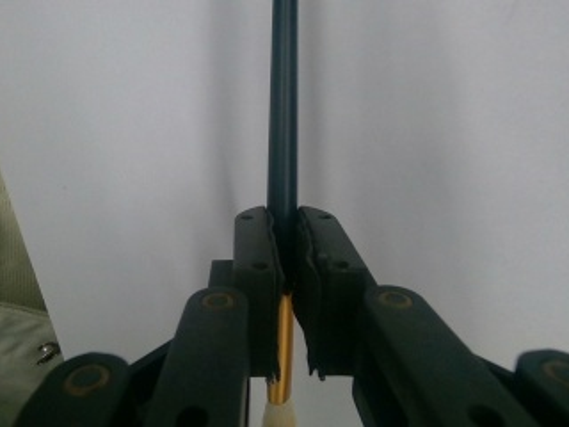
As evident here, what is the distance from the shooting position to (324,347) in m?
0.079

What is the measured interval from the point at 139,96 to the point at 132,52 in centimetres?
1.5

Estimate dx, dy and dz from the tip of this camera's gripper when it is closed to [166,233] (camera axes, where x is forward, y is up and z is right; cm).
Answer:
(2.2, 0.1, -4.0)

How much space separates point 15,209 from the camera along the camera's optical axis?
126mm

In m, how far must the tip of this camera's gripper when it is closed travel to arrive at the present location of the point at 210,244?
0.035

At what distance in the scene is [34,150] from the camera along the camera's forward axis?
0.125 m

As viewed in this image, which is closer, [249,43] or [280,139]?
[280,139]

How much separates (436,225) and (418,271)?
1.8 centimetres

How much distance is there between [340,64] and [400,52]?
0.022m

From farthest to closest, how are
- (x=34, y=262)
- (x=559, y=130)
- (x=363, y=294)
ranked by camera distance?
(x=559, y=130)
(x=34, y=262)
(x=363, y=294)

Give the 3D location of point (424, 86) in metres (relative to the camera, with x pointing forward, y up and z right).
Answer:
(0.141, 0.045, 0.049)

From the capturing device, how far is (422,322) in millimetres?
65

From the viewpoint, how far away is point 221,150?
0.134 metres

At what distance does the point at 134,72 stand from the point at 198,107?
0.080ft

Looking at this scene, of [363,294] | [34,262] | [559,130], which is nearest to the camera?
[363,294]

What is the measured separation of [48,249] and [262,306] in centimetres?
9.7

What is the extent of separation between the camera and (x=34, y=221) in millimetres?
128

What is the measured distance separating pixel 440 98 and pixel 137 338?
0.140 meters

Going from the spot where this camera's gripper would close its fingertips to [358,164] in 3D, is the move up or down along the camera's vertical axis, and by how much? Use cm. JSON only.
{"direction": "up", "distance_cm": 2.6}

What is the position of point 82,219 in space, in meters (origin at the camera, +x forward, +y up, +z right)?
(0.130, -0.002, -0.071)

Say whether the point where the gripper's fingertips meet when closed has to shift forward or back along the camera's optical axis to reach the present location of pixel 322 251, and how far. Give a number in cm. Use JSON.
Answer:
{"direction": "back", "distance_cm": 3.2}

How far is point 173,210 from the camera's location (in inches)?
5.28

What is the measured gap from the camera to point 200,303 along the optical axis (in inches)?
2.69

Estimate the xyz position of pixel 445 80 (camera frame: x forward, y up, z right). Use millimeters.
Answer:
(142, 47, 56)

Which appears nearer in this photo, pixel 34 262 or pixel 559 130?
pixel 34 262

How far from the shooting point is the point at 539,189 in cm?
15.2
